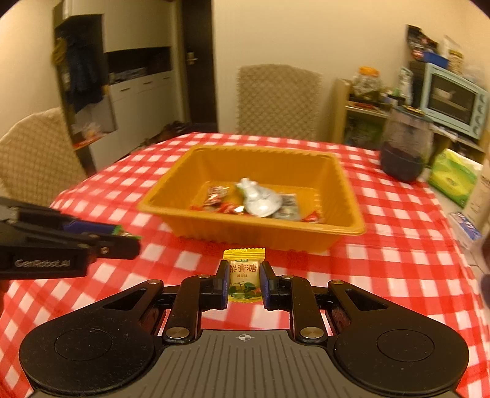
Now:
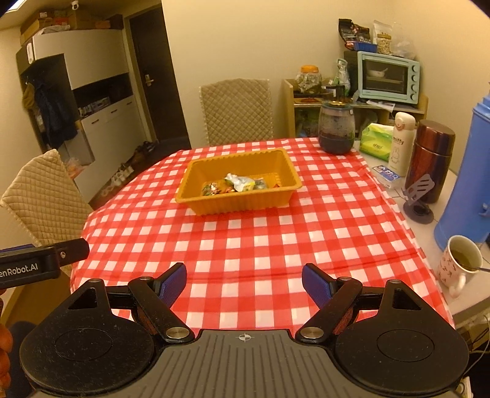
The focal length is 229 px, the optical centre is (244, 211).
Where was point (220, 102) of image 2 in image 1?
[259, 88]
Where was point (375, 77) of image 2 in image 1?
[441, 98]
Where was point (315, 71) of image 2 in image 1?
[376, 75]
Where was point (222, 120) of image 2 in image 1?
[258, 109]
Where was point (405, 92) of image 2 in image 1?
[468, 123]
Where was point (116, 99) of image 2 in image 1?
[153, 71]
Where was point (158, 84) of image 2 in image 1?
[201, 63]
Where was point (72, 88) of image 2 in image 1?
[105, 51]
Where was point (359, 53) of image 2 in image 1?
[428, 65]
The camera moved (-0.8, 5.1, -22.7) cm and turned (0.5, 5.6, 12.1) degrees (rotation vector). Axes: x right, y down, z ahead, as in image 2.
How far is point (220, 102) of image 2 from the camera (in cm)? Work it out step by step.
In image 1: (259, 88)
Lens distortion: too large to triangulate
Depth by eye ≈ 128.4 cm
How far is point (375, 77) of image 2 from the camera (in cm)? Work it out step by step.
In image 1: (441, 98)
Lens distortion: too large to triangulate
Depth by eye ≈ 103.6 cm
